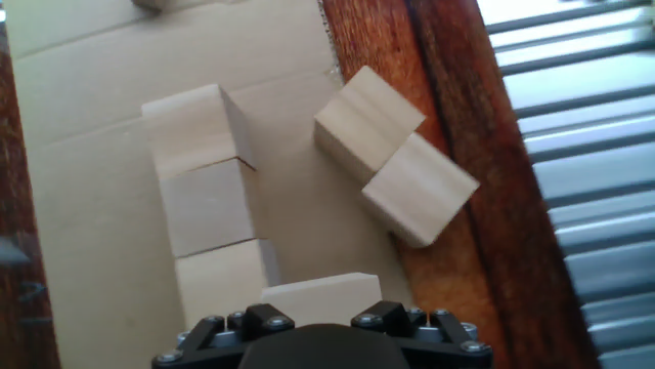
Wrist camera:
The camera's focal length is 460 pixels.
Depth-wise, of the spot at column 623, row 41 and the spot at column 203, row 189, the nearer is the spot at column 203, row 189.
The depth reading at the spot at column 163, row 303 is 38.4 cm.
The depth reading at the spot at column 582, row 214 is 38.1 cm.
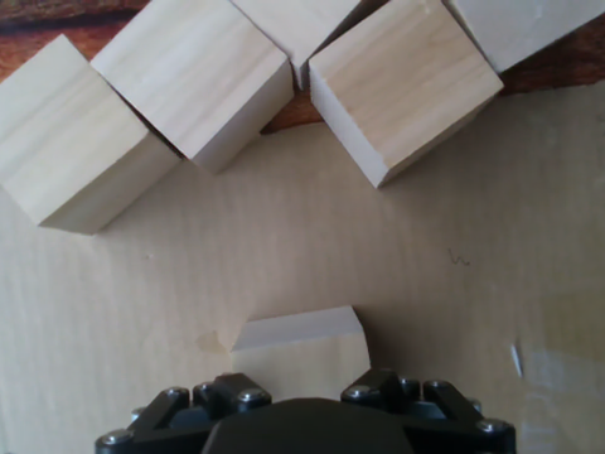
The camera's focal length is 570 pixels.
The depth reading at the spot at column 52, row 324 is 30.2 cm.
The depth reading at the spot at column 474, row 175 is 30.0 cm.
